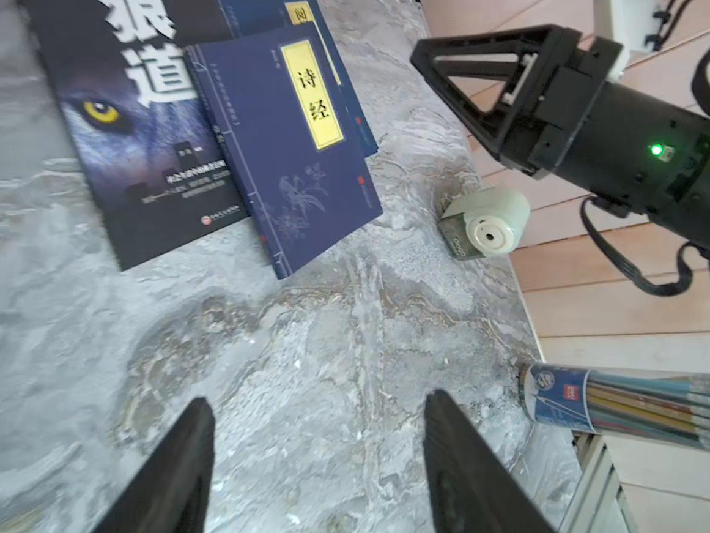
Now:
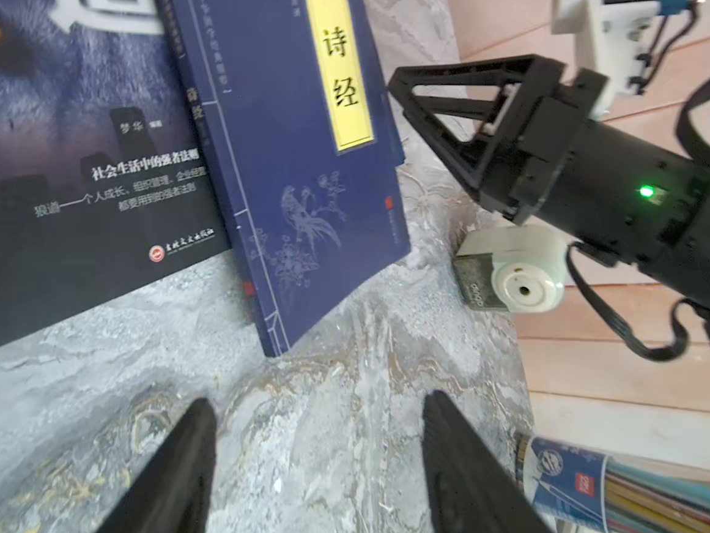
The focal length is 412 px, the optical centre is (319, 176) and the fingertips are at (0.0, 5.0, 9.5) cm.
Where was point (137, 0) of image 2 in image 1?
[181, 81]
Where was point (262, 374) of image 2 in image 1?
[280, 296]
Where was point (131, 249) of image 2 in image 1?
[192, 218]
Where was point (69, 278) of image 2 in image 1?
[163, 234]
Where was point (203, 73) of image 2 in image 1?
[221, 115]
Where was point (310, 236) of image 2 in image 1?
[302, 206]
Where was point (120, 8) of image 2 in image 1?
[172, 88]
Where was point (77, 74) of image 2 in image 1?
[154, 128]
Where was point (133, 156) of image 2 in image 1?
[187, 168]
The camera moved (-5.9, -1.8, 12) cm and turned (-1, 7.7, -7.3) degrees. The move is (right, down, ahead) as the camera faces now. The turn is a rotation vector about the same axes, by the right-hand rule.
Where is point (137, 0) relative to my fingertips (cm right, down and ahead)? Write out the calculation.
Match in image 1: (181, 81)
Lens distortion: small
With the camera's turn undone = (181, 81) rotated by (1, -7.7, 7.3) degrees = (130, 47)
Disparity in y = 47 - 0 = 47 px
Pixels from centre = 47 - 176 = -129 px
Depth = (focal length × move down - pixels from centre × move ahead) / disparity = (412 × (-1.8) - (-129) × 12) / 47 = (-741.6 - (-1548)) / 47 = 806.4 / 47 = 17.2 cm
Right of the camera ≈ -7.6 cm
Down from the camera ≈ -6.9 cm
From the fingertips = (right, down, depth) - fingertips = (-7.6, -6.9, 17.2) - (0.0, 5.0, 9.5) = (-7.6, -11.9, 7.7) cm
Between the fingers? no
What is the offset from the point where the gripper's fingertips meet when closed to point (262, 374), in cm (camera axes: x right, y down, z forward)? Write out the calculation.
Match in image 1: (280, 296)
Lens distortion: small
With the camera's turn undone = (280, 296) rotated by (1, -7.7, 7.3) degrees = (209, 281)
Disparity in y = 281 - 374 = -93 px
Pixels from centre = 281 - 176 = 105 px
Depth = (focal length × move down - pixels from centre × move ahead) / disparity = (412 × (-1.8) - 105 × 12) / (-93) = (-741.6 - 1260) / (-93) = -2001.6 / (-93) = 21.5 cm
Right of the camera ≈ -3.0 cm
Down from the camera ≈ 9.7 cm
From the fingertips = (right, down, depth) - fingertips = (-3.0, 9.7, 21.5) - (0.0, 5.0, 9.5) = (-3.0, 4.7, 12.0) cm
Between the fingers? no
